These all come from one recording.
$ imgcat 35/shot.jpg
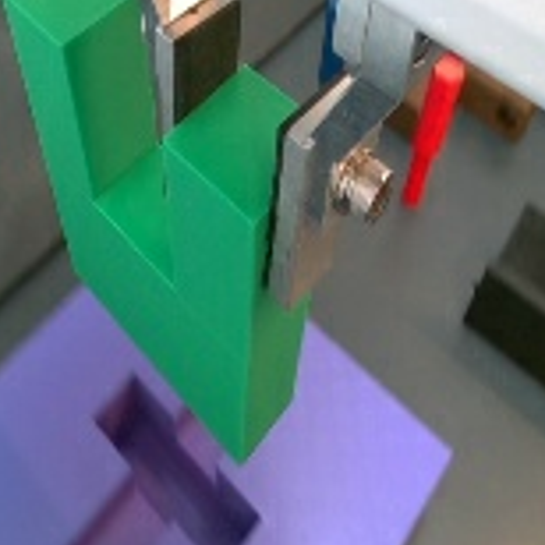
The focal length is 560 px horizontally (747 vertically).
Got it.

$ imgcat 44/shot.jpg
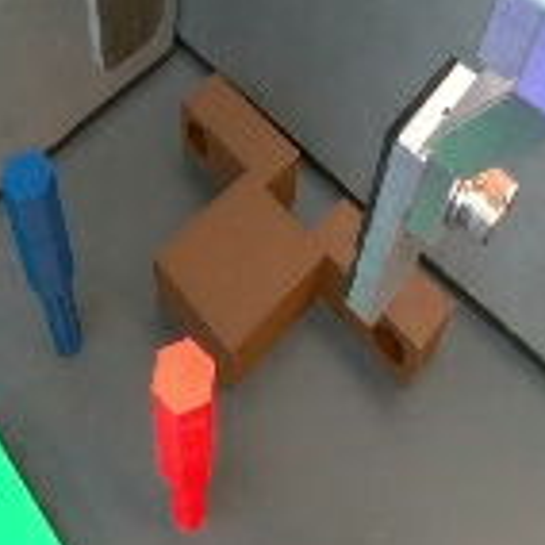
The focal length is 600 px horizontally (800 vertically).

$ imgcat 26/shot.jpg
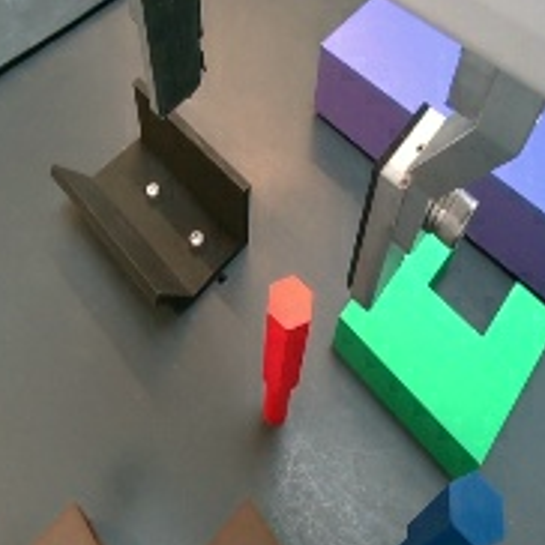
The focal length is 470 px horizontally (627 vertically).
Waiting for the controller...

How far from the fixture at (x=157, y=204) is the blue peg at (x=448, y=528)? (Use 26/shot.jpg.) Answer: 25.9 centimeters.
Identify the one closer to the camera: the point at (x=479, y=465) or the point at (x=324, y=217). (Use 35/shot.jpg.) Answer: The point at (x=324, y=217).
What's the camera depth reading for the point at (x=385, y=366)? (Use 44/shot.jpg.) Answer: 32.9 centimeters.
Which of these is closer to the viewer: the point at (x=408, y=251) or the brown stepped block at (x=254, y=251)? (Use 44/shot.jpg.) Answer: The point at (x=408, y=251).
